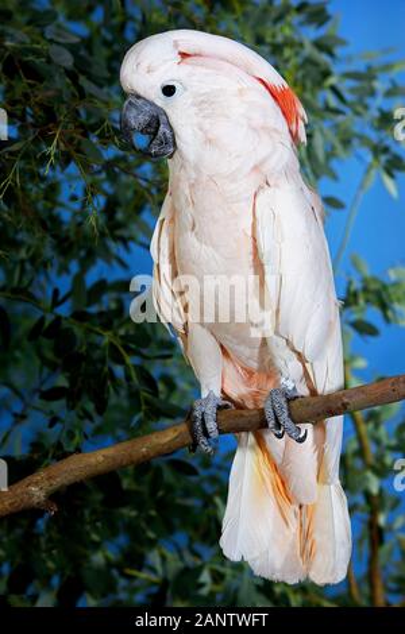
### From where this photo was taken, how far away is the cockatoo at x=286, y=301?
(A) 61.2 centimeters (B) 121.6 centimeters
(B)

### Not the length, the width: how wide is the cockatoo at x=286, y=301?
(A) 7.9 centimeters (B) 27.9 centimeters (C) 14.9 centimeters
(C)

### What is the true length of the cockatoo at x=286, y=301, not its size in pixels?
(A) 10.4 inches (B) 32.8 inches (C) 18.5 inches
(C)

